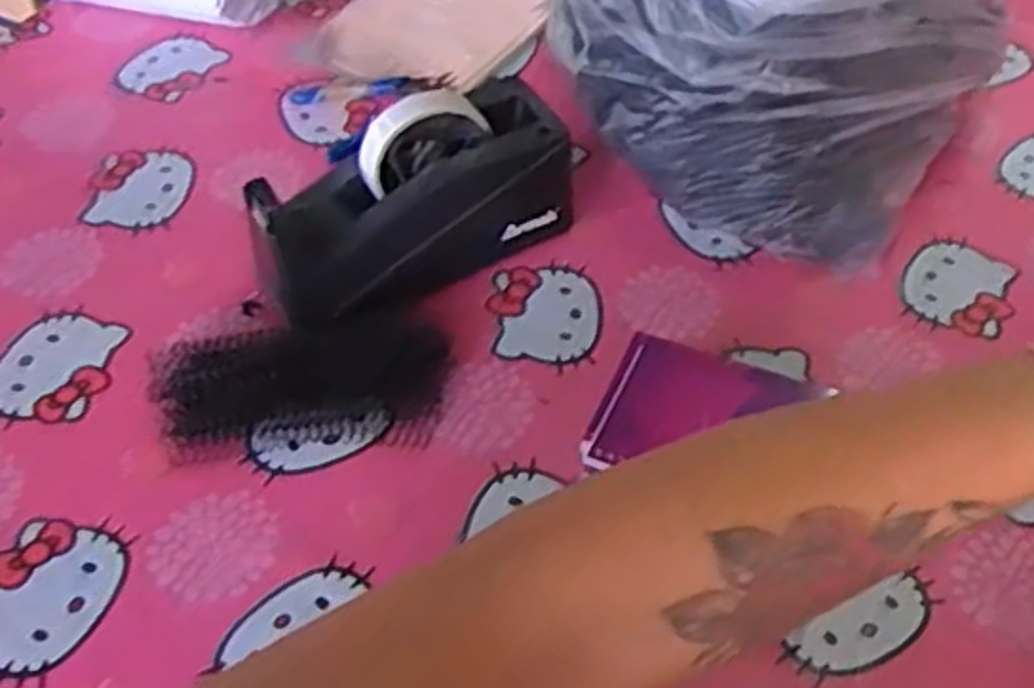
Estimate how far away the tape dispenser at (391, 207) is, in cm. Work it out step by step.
Opposite edges: (260, 269), (566, 126)
Actual span ≈ 21.5 cm
Apparent span = sqrt((566 - 260)^2 + (269 - 126)^2) = 338 px
Focal length ≈ 1060 px
Depth = focal length * actual span / apparent span = 1060 * 21.5 / 338 = 67.4 cm
